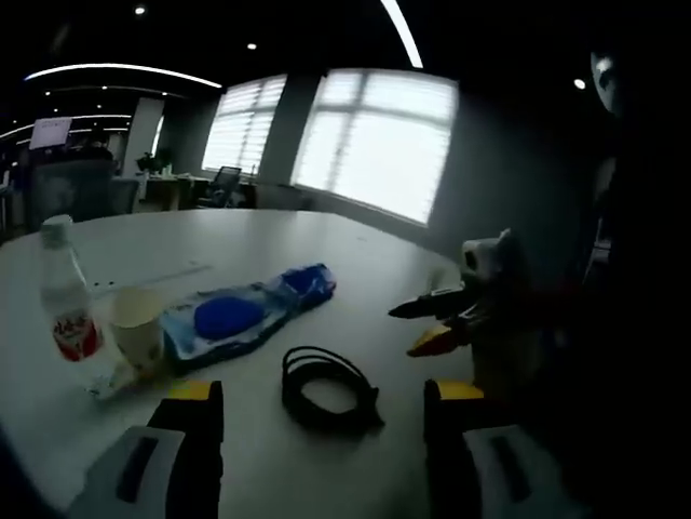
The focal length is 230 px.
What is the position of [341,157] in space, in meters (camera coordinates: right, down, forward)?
(0.066, -1.294, 2.301)

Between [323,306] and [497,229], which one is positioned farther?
[497,229]

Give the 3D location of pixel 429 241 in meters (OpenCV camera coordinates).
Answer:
(0.877, -0.307, 2.008)

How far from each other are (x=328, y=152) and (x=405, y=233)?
4.187ft

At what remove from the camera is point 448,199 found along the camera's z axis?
1836 mm

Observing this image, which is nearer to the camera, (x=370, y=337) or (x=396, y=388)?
(x=396, y=388)

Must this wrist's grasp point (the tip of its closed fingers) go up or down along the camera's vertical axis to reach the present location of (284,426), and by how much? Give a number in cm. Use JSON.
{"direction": "down", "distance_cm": 9.5}

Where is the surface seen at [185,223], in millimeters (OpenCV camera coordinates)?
(-507, -172, 637)

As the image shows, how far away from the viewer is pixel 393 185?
6.902 feet

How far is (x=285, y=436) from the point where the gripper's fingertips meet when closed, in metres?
0.12

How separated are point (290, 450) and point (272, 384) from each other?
0.08 m

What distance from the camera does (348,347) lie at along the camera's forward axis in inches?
12.43

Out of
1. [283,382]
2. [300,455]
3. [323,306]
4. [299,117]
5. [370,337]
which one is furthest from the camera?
[299,117]

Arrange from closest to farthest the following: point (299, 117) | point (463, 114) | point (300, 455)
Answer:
point (300, 455), point (463, 114), point (299, 117)

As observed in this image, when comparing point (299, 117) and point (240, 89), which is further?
point (240, 89)

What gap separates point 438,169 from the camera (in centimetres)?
184.0

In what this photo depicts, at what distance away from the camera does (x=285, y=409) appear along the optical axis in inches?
7.90

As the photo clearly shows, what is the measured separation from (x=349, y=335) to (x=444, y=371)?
162mm

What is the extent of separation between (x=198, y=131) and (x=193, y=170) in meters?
0.92

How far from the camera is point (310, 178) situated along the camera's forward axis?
2.56 m

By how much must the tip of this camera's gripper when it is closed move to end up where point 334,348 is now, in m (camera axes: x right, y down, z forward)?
(0.000, 0.053, 0.183)

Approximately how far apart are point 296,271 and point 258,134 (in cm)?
336.3

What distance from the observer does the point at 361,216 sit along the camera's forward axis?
2320 mm

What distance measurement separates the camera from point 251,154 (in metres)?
2.97

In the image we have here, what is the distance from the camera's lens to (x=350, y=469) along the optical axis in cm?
15.1

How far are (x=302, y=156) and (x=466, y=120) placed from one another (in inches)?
76.40

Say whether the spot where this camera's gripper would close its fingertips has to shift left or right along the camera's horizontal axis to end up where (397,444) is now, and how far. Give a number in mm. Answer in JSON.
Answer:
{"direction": "right", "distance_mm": 67}
